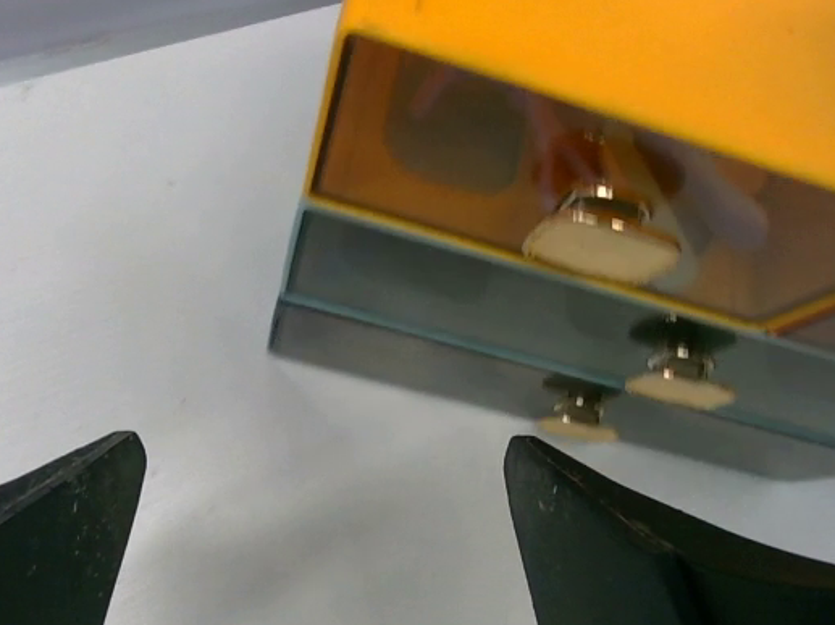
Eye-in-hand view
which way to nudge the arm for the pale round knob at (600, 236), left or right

Right.

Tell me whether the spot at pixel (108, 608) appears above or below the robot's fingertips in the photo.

Below.

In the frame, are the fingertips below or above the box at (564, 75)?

Below.

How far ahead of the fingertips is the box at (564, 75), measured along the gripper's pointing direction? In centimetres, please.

5.2 centimetres.

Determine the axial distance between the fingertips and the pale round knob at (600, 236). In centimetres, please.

4.8 centimetres.

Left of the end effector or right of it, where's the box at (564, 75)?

Right.

